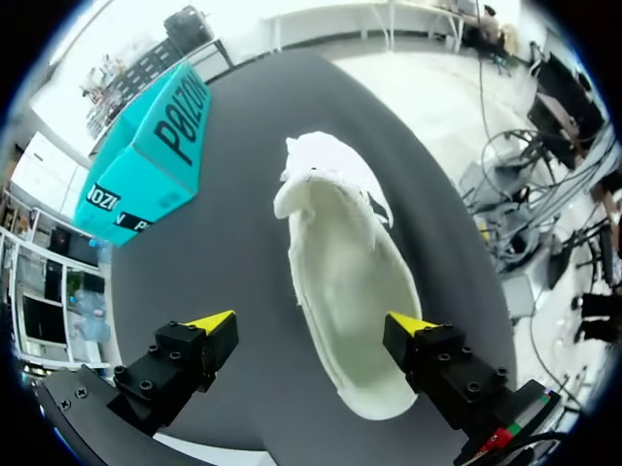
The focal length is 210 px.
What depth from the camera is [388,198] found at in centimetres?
24.1

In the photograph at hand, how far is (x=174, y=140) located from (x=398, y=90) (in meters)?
1.839

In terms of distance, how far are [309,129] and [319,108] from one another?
63 mm

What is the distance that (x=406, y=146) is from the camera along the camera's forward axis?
261 mm

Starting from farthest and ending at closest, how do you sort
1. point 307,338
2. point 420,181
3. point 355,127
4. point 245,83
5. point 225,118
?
1. point 245,83
2. point 225,118
3. point 355,127
4. point 420,181
5. point 307,338

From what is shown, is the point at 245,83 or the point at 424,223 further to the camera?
the point at 245,83

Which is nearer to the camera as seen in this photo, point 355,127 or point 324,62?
point 355,127

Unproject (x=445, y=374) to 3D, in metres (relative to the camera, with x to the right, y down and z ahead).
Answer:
(0.043, 0.043, 0.044)

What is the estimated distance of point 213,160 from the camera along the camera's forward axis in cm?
33.0

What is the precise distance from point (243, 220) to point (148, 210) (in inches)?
7.83

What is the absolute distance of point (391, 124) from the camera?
0.280 m

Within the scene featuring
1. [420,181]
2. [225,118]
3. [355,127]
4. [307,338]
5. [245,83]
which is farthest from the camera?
[245,83]

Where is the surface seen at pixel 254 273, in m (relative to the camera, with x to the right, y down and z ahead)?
(-0.071, 0.043, 0.244)

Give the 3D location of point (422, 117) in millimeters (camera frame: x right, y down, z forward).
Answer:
(831, -908, 1189)

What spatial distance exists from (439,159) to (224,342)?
1.403 m

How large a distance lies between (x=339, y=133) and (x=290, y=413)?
0.396 metres

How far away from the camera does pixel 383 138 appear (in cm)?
27.2

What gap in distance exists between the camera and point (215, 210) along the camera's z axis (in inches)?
11.40

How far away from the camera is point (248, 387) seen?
198 mm

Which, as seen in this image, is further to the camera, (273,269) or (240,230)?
(240,230)

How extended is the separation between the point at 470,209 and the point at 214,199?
1063 mm

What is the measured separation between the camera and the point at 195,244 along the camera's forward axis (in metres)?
0.278

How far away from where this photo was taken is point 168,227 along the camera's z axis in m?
0.303
